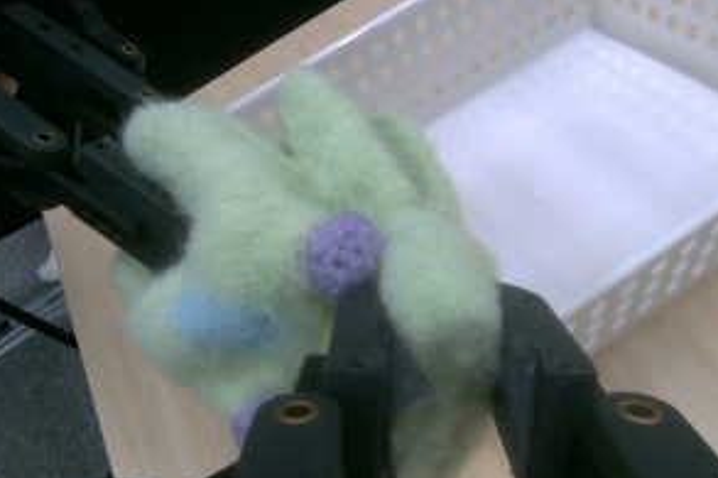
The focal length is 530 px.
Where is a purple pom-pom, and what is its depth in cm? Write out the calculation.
Position in the image: (346, 239)
Opposite edges: (307, 273), (377, 233)
Size in pixels = √((377 − 307)² + (273 − 233)²) = 81 px
True size ≈ 1.4 cm
Depth = focal length × true size ÷ size in pixels = 530 × 1.4 ÷ 81 = 9.2 cm
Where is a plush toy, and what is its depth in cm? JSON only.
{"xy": [324, 209], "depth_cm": 9.5}
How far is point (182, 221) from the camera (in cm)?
14.1
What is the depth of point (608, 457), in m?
0.064
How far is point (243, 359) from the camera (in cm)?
9.4
